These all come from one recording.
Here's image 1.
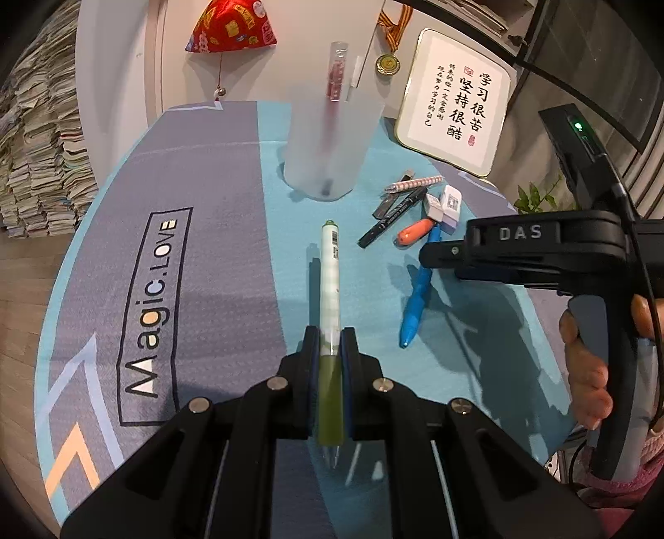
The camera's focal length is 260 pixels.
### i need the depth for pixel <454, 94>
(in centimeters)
31.4

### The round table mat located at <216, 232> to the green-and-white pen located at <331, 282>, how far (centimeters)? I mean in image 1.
10.1

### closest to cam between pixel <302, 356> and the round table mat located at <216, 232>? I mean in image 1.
pixel <302, 356>

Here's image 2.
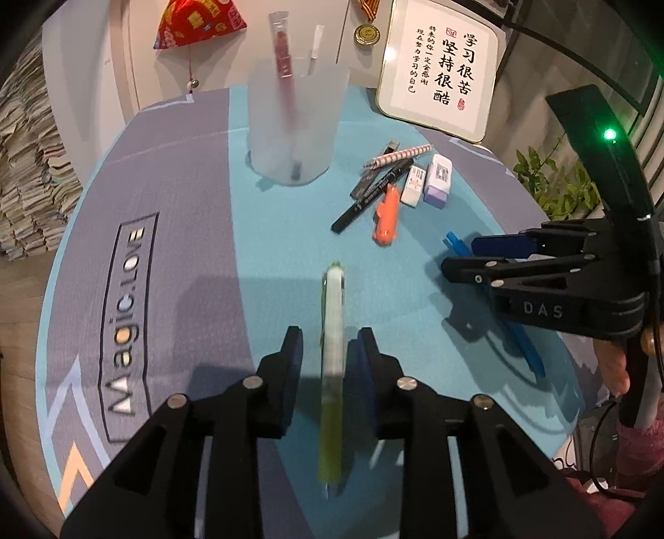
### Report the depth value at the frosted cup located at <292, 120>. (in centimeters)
15.1

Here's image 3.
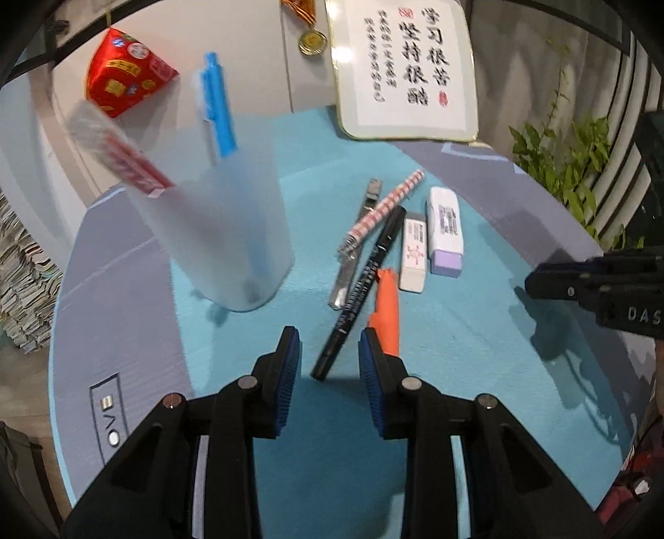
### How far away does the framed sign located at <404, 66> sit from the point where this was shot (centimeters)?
22.4

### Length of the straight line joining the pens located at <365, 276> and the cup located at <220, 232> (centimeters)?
8.7

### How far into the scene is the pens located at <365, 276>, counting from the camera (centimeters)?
15.2

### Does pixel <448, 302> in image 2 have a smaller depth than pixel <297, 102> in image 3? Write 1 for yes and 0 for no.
1

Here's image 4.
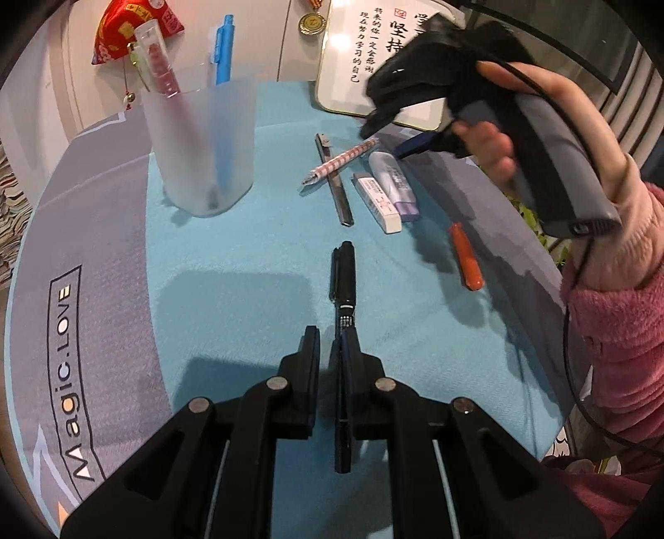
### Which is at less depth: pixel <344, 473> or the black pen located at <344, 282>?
pixel <344, 473>

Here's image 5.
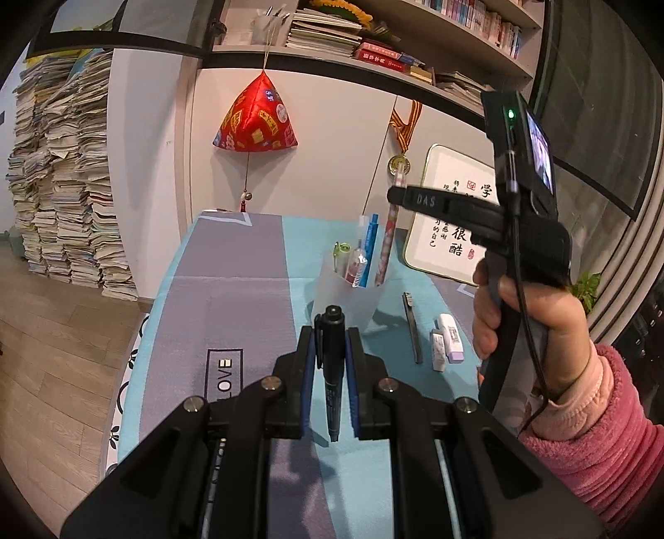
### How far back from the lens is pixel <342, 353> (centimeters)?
11.7

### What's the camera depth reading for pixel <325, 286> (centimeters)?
25.9

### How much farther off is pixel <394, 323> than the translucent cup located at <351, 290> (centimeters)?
9.9

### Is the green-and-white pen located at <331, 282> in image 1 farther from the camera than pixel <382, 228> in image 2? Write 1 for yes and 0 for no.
0

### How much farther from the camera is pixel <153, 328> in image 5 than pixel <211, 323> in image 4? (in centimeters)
10.9

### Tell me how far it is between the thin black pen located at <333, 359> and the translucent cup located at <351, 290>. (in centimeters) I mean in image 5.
12.6

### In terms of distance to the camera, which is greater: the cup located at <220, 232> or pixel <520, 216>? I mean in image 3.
pixel <520, 216>

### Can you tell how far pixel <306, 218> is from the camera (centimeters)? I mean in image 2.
18.3

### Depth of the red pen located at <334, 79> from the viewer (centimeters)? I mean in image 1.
13.4

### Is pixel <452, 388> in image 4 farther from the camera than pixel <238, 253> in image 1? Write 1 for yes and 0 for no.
0

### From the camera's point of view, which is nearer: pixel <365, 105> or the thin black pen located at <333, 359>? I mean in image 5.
thin black pen located at <333, 359>

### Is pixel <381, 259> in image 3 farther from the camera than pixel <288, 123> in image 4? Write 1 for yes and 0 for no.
0

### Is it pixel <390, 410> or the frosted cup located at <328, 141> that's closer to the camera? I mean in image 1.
pixel <390, 410>

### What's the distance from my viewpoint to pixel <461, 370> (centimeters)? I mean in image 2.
13.5

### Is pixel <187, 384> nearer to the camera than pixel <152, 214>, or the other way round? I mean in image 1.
pixel <187, 384>

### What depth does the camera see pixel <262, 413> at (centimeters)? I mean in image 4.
6.3

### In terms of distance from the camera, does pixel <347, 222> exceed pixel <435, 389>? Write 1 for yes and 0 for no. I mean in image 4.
1

